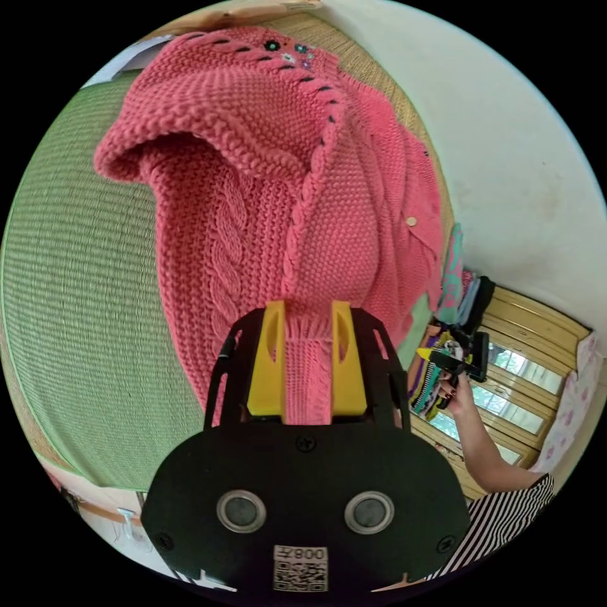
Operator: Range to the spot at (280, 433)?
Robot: 2.0 in
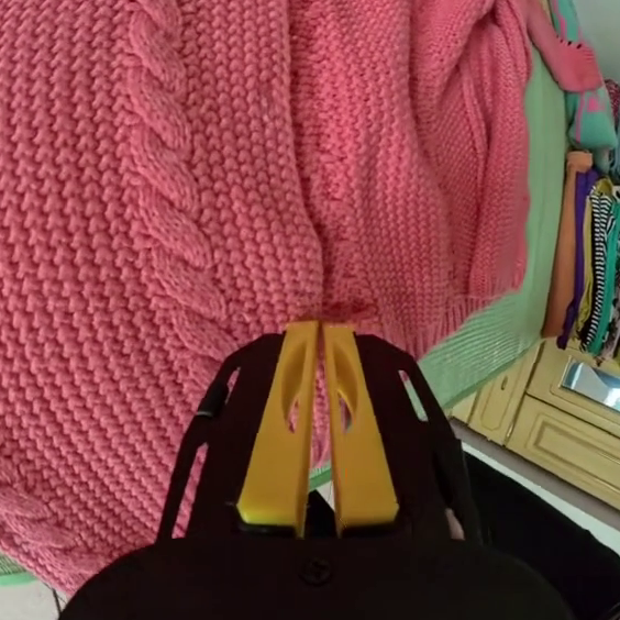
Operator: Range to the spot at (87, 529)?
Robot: 4.1 in
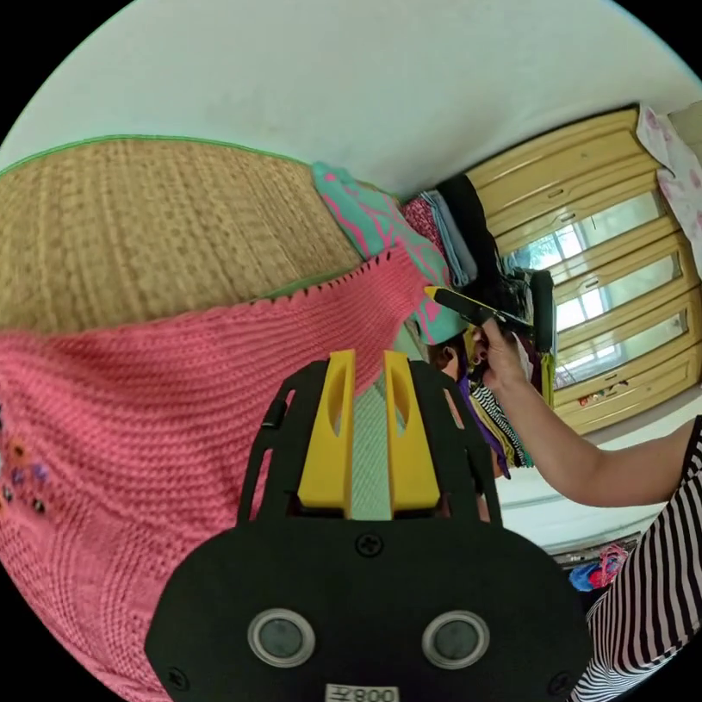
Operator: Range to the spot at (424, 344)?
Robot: 20.8 in
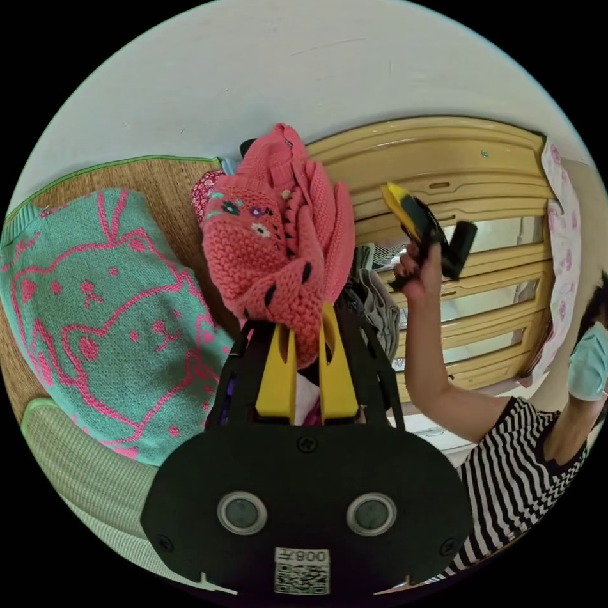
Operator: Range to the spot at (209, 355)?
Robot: 13.4 in
